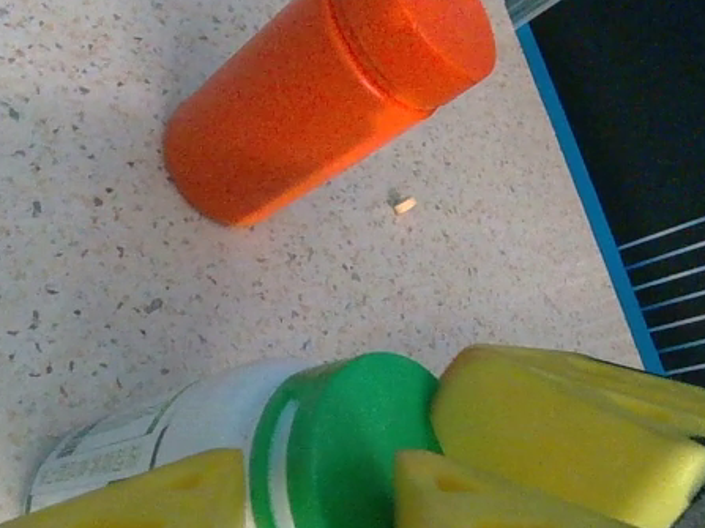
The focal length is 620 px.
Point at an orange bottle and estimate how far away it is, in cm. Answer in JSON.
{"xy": [385, 38], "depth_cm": 15.6}
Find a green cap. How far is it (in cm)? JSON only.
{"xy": [360, 409], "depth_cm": 9.6}
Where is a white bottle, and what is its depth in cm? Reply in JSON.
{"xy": [248, 409], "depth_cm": 11.0}
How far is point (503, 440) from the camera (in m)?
0.095
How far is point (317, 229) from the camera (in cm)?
26.7
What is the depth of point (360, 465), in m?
0.092
